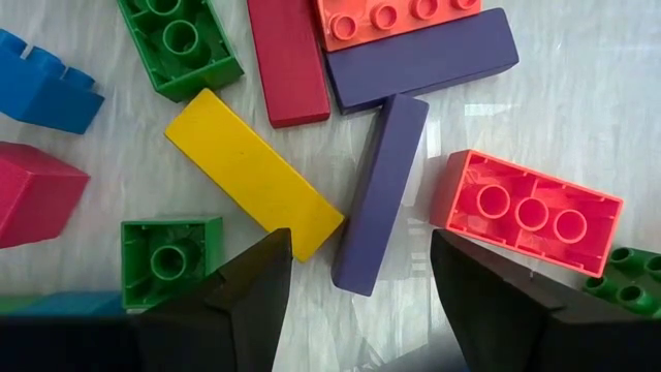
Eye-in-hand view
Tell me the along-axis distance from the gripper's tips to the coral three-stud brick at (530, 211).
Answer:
1 inch
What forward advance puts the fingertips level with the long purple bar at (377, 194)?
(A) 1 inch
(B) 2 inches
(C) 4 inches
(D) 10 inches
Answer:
A
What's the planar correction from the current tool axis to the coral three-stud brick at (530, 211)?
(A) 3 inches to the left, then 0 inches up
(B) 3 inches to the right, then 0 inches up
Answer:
B
